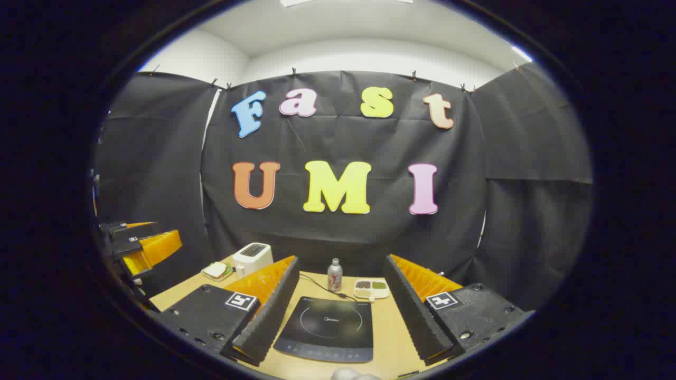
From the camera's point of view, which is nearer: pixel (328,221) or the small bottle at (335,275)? the small bottle at (335,275)
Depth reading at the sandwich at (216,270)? 61.0 cm
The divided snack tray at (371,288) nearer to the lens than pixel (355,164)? yes
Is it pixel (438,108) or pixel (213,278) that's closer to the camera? pixel (213,278)
